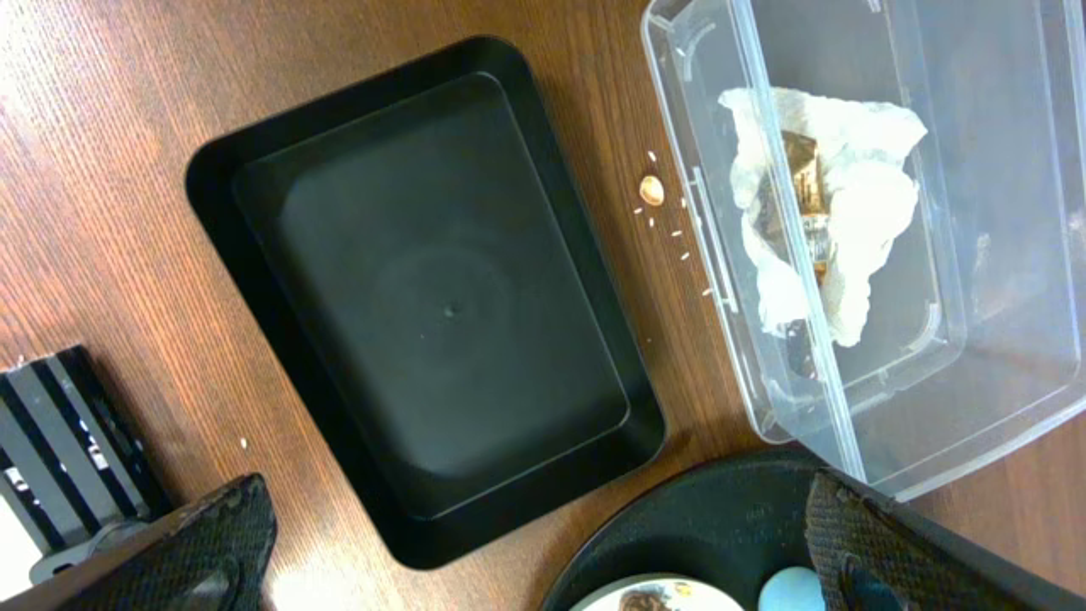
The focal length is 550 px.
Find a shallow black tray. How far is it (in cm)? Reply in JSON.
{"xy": [386, 204], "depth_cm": 32.8}
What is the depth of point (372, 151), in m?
0.32
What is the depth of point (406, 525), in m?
0.36
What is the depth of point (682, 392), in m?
0.39
